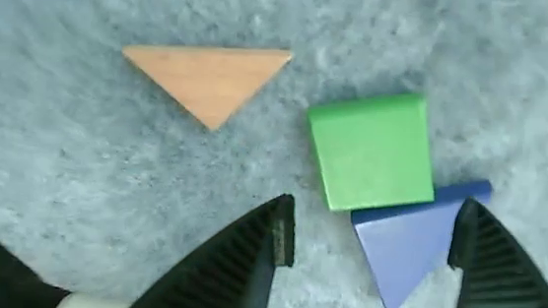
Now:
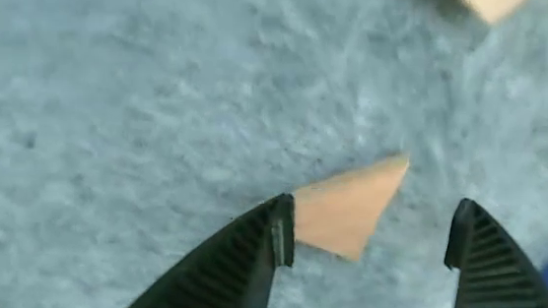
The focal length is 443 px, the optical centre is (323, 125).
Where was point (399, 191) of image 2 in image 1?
[276, 83]
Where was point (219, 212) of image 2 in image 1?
[105, 42]
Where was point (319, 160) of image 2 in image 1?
[215, 27]
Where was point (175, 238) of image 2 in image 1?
[54, 51]
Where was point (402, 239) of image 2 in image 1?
[265, 132]
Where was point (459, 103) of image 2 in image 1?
[353, 21]
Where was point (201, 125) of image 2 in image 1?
out of view
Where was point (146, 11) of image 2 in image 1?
out of view
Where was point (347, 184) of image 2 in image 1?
[229, 52]
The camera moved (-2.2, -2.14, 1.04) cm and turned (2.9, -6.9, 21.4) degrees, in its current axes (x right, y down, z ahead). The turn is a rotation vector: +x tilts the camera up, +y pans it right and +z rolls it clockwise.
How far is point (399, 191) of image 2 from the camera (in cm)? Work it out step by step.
In image 1: (276, 83)
Lens distortion: small
With the camera's turn undone = (276, 83) rotated by (-2.9, 6.9, -21.4) degrees = (321, 115)
Parallax in x = 321 − 399 = -78 px
Pixels from centre = 321 − 323 = -2 px
Depth = (focal length × move right − pixels from centre × move ahead) ÷ parallax = (443 × (-2.2) − (-2) × 1.04) ÷ (-78) = (-974.6 − (-2.08)) ÷ (-78) = -972.52 ÷ (-78) = 12.5 cm
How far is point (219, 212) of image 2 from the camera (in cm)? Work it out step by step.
In image 1: (105, 42)
Lens distortion: small
With the camera's turn undone = (105, 42) rotated by (-2.9, 6.9, -21.4) degrees = (157, 139)
Parallax in y = 139 − 212 = -73 px
Pixels from centre = 139 − 125 = 14 px
Depth = (focal length × move down − pixels from centre × move ahead) ÷ parallax = (443 × (-2.14) − 14 × 1.04) ÷ (-73) = (-948.02 − 14.56) ÷ (-73) = -962.58 ÷ (-73) = 13.2 cm
